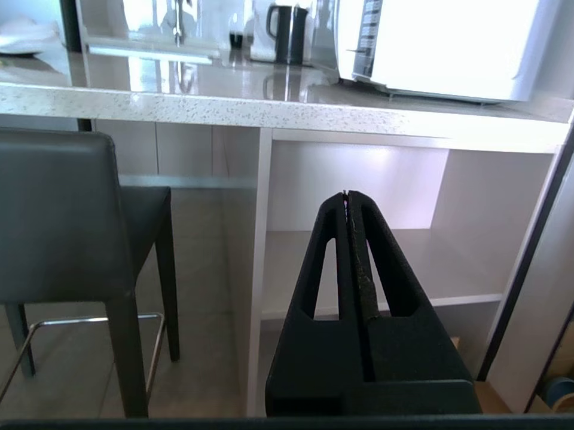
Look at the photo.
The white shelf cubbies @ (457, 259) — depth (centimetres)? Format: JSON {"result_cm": 97.6}
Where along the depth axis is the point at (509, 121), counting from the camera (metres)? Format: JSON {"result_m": 0.636}
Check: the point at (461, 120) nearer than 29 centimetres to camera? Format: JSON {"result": false}
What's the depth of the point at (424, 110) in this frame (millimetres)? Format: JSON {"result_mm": 621}
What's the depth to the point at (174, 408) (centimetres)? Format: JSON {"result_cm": 108.3}
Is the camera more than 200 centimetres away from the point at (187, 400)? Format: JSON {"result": false}
